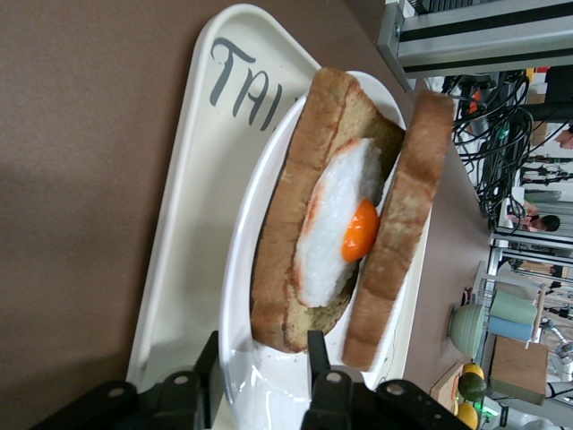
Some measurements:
* **the fried egg size along longest axis:** 9.0 centimeters
